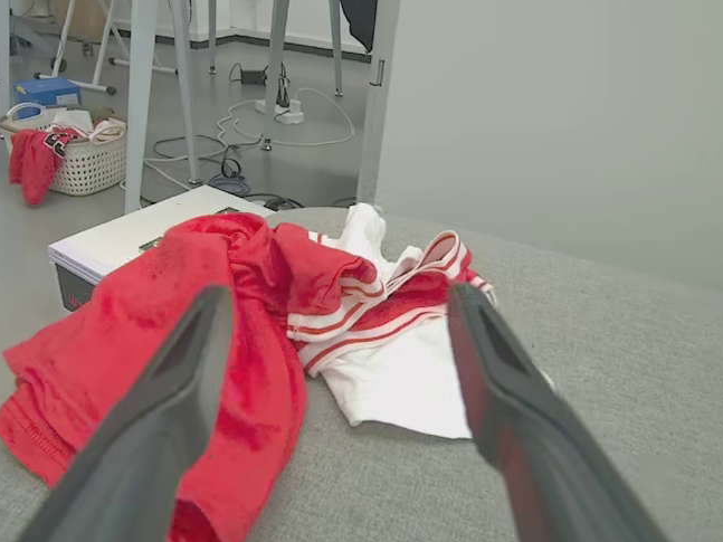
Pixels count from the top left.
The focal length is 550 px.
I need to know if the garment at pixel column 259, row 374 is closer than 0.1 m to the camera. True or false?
false
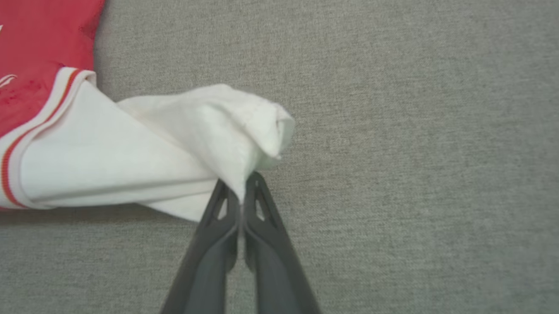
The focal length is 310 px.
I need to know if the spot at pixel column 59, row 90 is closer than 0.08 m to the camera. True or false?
false
